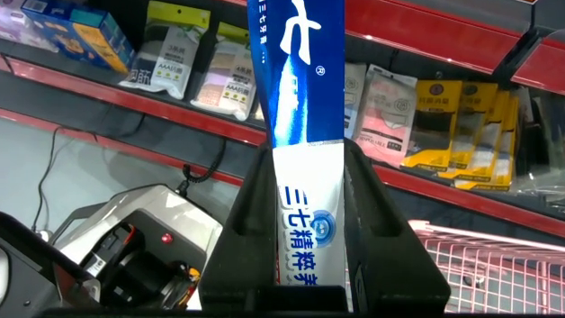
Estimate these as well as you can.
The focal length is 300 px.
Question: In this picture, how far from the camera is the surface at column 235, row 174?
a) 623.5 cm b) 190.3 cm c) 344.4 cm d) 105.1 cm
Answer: d)

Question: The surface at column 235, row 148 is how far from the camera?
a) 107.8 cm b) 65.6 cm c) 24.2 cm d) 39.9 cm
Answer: a)

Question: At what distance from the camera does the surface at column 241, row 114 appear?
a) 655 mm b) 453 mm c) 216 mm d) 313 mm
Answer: a)

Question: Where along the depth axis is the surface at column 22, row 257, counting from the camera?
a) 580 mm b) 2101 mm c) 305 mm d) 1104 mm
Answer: c)

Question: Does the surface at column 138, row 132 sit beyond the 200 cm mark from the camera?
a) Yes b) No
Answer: b)

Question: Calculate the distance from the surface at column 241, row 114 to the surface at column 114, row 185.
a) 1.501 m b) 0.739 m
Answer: b)

